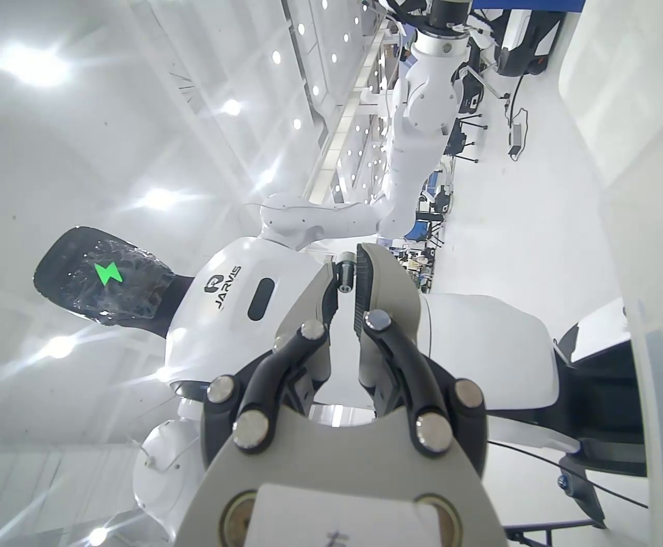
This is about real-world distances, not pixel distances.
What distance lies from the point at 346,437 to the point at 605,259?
1.599 m

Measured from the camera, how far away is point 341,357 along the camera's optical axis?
0.381 m

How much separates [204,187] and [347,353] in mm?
4141

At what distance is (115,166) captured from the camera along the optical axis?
2.773 m

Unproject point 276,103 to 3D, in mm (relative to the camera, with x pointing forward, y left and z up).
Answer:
(4531, 1165, 2928)

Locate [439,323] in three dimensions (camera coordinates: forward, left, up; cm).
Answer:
(38.7, -15.7, -9.8)

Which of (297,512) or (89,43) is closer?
(297,512)

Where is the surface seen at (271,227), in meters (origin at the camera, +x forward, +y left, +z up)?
(0.557, 0.150, 0.076)

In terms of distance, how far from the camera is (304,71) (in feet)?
16.182

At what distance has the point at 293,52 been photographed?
460.6 cm

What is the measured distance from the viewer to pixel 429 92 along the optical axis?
1.217 ft

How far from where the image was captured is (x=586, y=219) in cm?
124.7

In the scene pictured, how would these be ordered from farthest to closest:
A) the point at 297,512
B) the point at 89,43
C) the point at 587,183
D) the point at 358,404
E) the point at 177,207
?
the point at 177,207
the point at 89,43
the point at 587,183
the point at 358,404
the point at 297,512

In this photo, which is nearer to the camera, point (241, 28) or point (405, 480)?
point (405, 480)

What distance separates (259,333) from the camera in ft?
1.161

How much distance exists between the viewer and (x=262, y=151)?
4515 mm

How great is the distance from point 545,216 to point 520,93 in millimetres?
1245

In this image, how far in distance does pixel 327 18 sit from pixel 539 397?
7.089 metres

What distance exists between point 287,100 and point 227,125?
1.533 meters

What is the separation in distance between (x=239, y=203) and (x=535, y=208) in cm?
410.4

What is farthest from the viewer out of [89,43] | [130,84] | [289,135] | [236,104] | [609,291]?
[289,135]

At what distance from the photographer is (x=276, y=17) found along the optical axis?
4100mm

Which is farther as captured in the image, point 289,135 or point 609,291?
point 289,135
